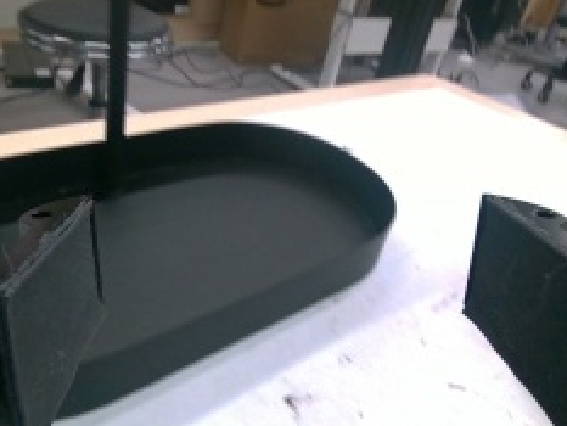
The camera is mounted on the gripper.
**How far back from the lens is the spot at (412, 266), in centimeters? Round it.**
35 centimeters.

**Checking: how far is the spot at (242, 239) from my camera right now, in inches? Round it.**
13 inches.

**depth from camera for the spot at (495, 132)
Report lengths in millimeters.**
655 millimeters.

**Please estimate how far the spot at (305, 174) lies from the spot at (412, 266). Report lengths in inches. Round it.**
4 inches.

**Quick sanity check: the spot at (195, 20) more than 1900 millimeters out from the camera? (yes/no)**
Yes.

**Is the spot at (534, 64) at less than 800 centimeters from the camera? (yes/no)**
Yes.

